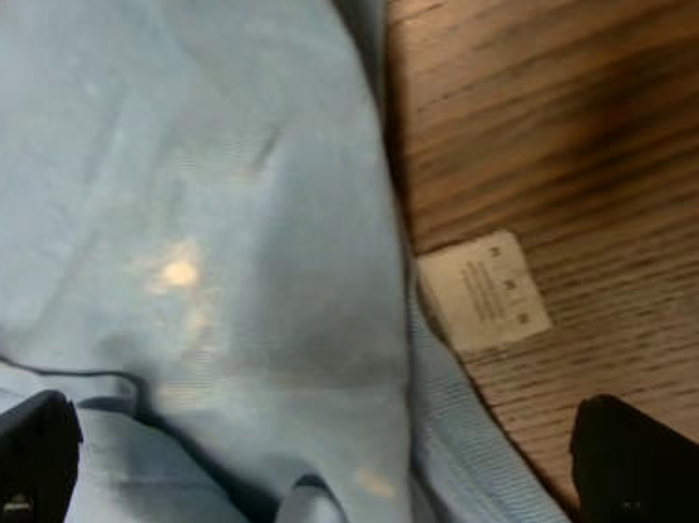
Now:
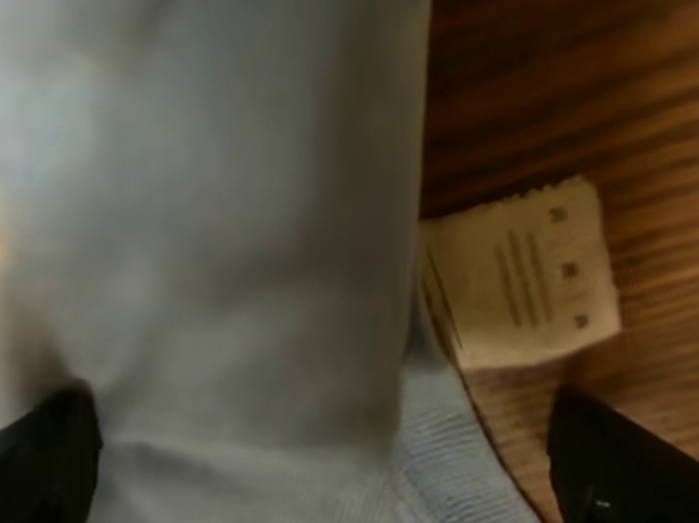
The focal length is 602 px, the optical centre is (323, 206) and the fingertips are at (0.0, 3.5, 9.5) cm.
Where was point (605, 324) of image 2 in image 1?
[539, 320]
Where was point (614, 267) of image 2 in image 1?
[538, 283]
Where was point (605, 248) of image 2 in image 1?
[529, 271]
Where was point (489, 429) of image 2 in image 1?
[482, 394]
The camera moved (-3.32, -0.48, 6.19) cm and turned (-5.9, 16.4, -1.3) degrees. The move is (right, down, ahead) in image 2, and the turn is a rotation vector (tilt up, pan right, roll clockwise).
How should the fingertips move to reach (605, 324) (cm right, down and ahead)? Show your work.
Match in image 1: (539, 320)
Lens distortion: small
Corrected for the turn = (539, 320) rotated by (5.9, -16.4, 1.3) degrees = (355, 254)
Parallax in x = 355 - 605 = -250 px
Pixels from centre = 355 - 323 = 32 px
Depth = (focal length * move right - pixels from centre * move ahead) / parallax = (602 * (-3.32) - 32 * 6.19) / (-250) = (-1998.64 - 198.08) / (-250) = -2196.72 / (-250) = 8.8 cm
Right of the camera = (x - centre x) * depth / focal length = (605 - 323) * 8.8 / 602 = 4.1 cm
Down from the camera = (y - centre y) * depth / focal length = (324 - 206) * 8.8 / 602 = 1.7 cm
Offset = (right, down, depth) - fingertips = (4.1, 1.7, 8.8) - (0.0, 3.5, 9.5) = (4.1, -1.8, -0.7) cm
Between the fingers? no
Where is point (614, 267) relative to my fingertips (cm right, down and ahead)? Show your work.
Match in image 1: (538, 283)
Lens distortion: small
Corrected for the turn = (538, 283) rotated by (5.9, -16.4, 1.3) degrees = (355, 220)
Parallax in x = 355 - 614 = -259 px
Pixels from centre = 355 - 323 = 32 px
Depth = (focal length * move right - pixels from centre * move ahead) / parallax = (602 * (-3.32) - 32 * 6.19) / (-259) = (-1998.64 - 198.08) / (-259) = -2196.72 / (-259) = 8.5 cm
Right of the camera = (x - centre x) * depth / focal length = (614 - 323) * 8.5 / 602 = 4.1 cm
Down from the camera = (y - centre y) * depth / focal length = (267 - 206) * 8.5 / 602 = 0.9 cm
Offset = (right, down, depth) - fingertips = (4.1, 0.9, 8.5) - (0.0, 3.5, 9.5) = (4.1, -2.6, -1.0) cm
Between the fingers? no
